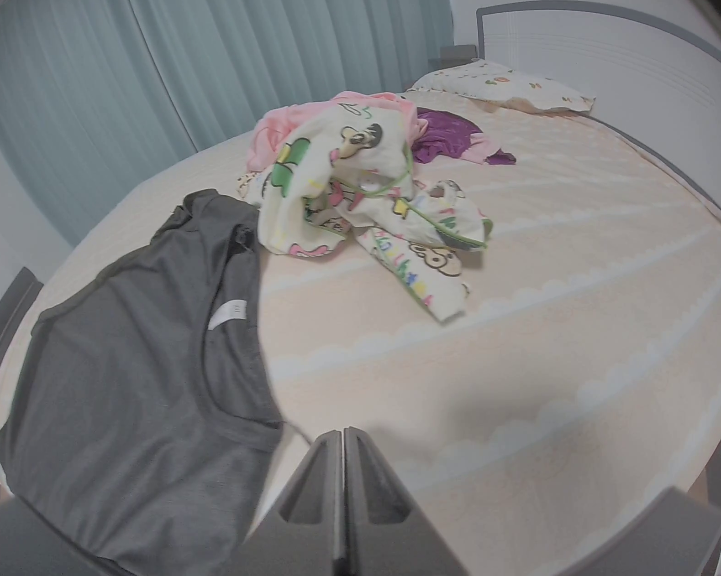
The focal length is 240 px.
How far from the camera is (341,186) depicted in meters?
0.19

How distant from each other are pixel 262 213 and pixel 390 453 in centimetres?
20.8

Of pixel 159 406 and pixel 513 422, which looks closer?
pixel 513 422

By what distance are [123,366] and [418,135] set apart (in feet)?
1.53

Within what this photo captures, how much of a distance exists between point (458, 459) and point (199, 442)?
14.6 centimetres

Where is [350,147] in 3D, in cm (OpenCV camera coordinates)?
(-0.5, -9.2, 14.5)

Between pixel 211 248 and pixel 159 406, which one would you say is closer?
pixel 159 406

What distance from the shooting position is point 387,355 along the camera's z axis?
136 millimetres

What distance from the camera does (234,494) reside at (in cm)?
8.5

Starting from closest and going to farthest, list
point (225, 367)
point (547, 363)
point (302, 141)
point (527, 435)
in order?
point (527, 435), point (547, 363), point (225, 367), point (302, 141)

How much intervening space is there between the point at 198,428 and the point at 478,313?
0.635ft

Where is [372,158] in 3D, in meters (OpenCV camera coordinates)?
(0.009, -0.088, 0.152)

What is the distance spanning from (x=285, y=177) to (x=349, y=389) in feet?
0.55

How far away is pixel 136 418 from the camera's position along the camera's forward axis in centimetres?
11.5

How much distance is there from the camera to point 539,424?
0.10m

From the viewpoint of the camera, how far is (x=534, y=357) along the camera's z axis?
4.74 inches

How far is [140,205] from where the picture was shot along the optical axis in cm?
54.4

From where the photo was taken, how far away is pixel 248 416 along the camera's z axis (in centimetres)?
11.6

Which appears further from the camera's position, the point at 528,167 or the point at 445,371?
the point at 528,167

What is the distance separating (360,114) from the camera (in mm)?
163

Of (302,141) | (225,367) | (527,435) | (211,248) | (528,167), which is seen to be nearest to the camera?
(527,435)

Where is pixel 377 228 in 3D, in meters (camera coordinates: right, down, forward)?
(0.015, -0.049, 0.193)
